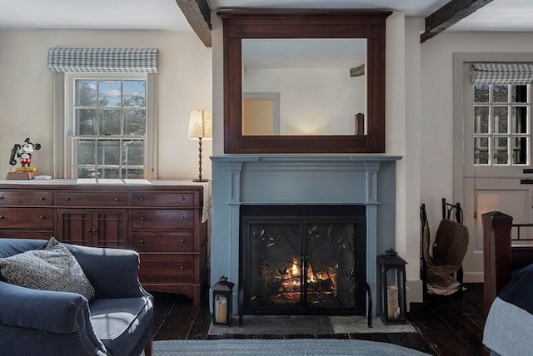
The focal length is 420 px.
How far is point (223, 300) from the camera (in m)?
3.14
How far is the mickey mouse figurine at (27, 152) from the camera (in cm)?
389.1
